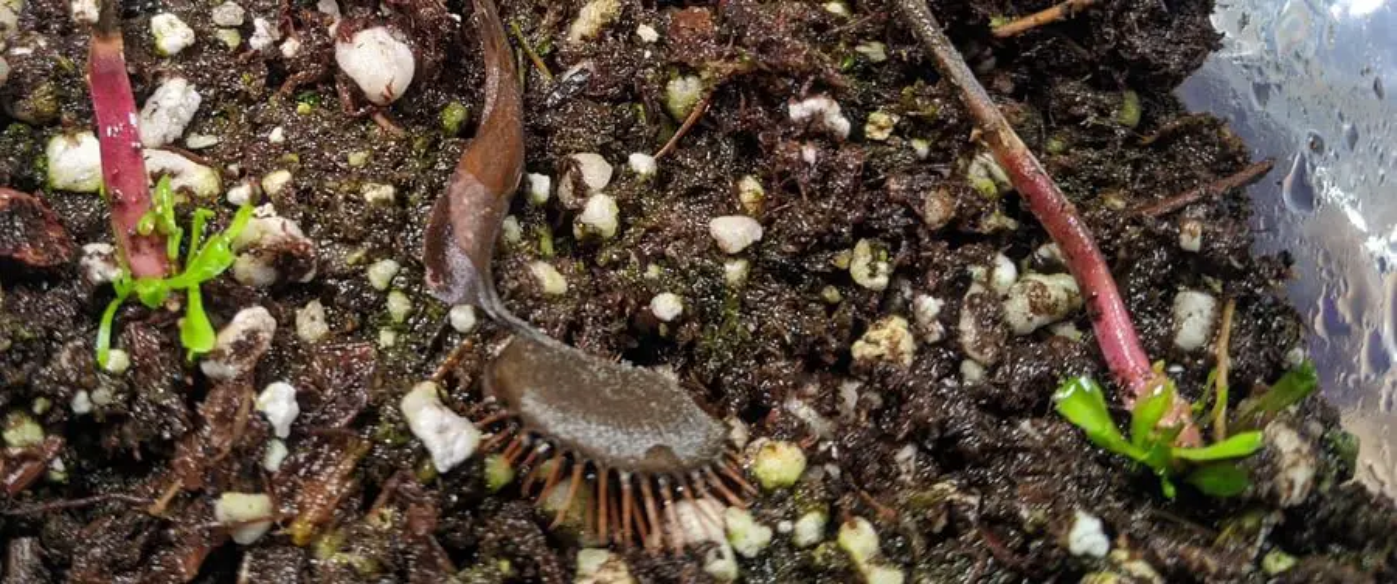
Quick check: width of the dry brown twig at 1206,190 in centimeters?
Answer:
0.1 cm.
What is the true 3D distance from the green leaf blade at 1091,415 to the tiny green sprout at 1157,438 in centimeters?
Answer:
0.5 cm.
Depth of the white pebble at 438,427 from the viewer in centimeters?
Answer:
10.5 cm.
